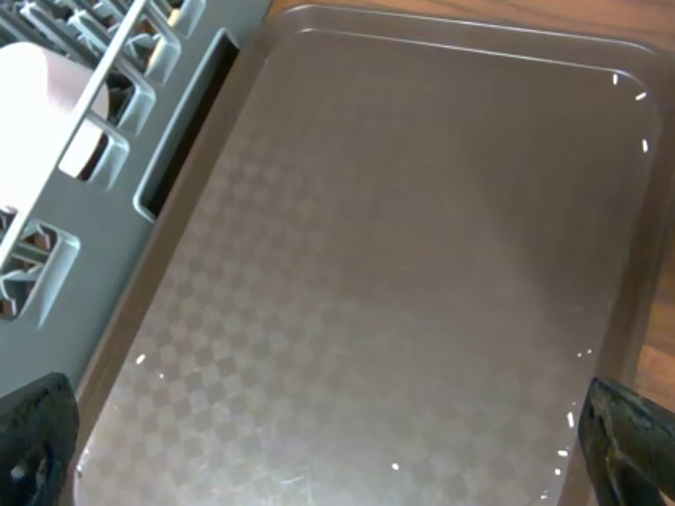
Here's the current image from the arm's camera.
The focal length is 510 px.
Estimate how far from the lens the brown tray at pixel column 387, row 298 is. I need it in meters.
0.307 m.

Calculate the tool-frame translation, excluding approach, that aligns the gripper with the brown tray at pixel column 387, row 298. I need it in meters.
Right 0.038 m and down 0.091 m.

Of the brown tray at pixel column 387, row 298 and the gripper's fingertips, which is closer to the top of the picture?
The brown tray at pixel column 387, row 298.

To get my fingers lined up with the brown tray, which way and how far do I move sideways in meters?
Right 0.038 m.

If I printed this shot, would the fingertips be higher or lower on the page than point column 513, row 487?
Higher.

